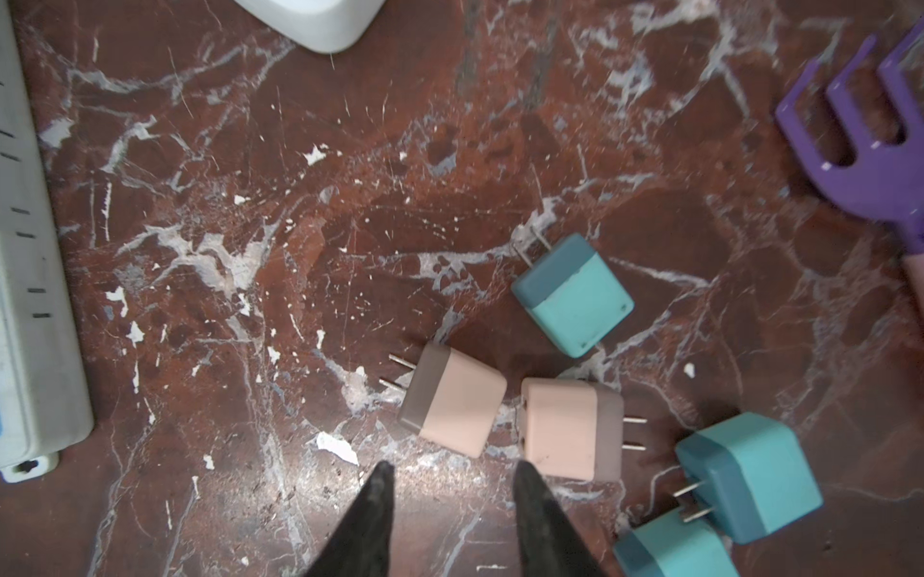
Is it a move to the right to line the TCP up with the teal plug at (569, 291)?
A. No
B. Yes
B. Yes
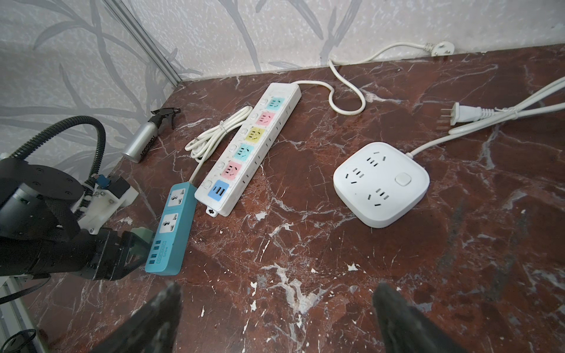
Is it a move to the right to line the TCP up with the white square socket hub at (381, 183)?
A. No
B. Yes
B. Yes
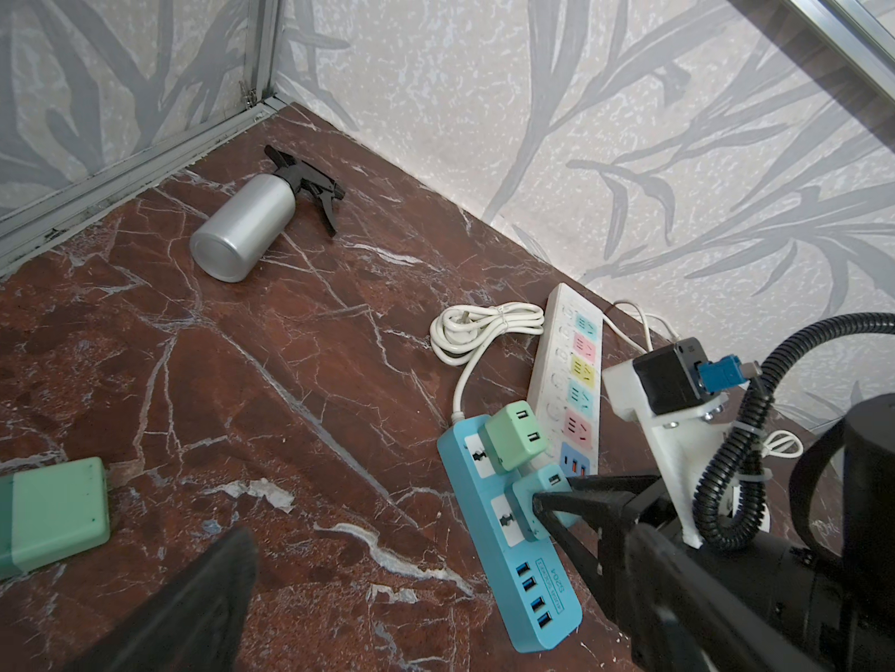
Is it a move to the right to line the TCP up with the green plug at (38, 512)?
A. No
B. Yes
A. No
